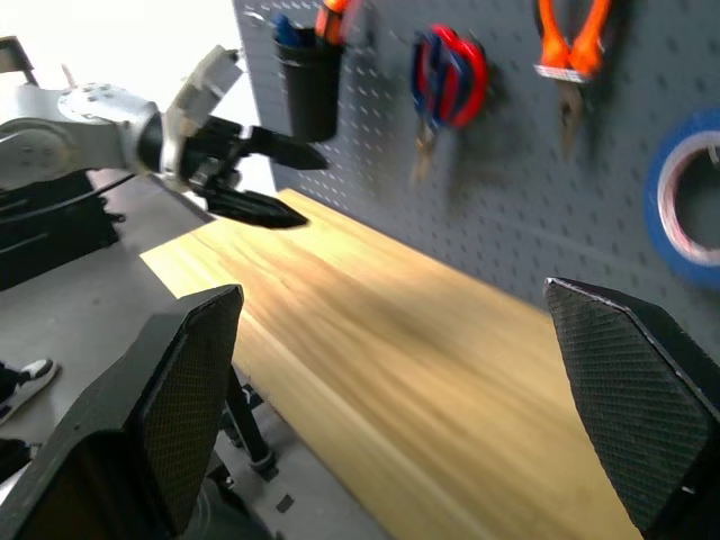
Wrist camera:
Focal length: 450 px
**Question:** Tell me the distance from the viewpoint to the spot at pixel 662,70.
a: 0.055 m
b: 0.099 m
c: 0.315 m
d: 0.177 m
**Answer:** c

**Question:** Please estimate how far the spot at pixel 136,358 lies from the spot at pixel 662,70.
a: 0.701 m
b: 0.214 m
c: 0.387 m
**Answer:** c

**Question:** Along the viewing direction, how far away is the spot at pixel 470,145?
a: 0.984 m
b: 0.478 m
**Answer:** b

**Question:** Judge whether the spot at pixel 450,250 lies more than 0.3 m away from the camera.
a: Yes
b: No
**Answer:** a

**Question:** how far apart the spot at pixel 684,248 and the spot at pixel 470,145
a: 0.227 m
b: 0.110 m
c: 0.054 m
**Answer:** a

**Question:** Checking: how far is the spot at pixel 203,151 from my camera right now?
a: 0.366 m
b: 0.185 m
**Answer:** a

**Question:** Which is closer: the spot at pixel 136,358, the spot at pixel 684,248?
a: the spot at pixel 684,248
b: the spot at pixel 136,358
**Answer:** b

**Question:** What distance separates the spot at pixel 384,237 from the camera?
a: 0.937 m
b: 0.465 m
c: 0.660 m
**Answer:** c

